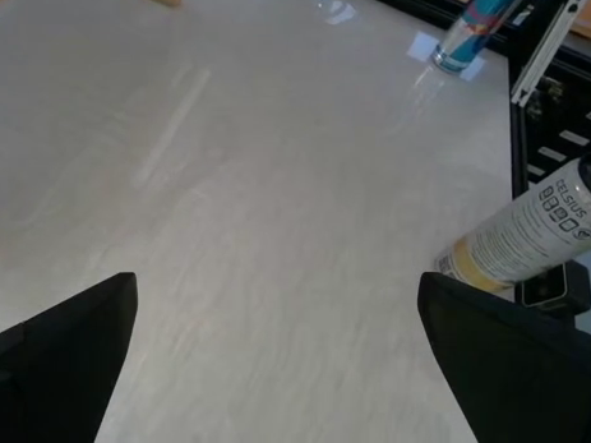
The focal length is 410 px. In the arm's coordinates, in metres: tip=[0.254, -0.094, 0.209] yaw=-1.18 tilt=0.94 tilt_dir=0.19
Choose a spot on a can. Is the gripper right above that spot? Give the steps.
Can: at (577, 211)
Where the gripper would land: (171, 407)
Offset right in the image ≈ 0.235 m
Offset up in the image ≈ 0.104 m
Image right, in the arm's axes = (cos(yaw), sin(yaw)) = (cos(-1.18), sin(-1.18)) = (0.381, -0.925)
Image up, in the arm's axes = (-sin(yaw), cos(yaw)) = (0.925, 0.381)
Move = offset right × image right + offset up × image up = 0.235 × (0.381, -0.925) + 0.104 × (0.925, 0.381) = (0.186, -0.178) m
Target = tip + move = (0.254, -0.094) + (0.186, -0.178) = (0.440, -0.272) m
Distance to move = √(0.186² + (-0.178)²) = 0.257 m
Lined up (within 0.02 m)? 0.257 ≥ 0.02, so no
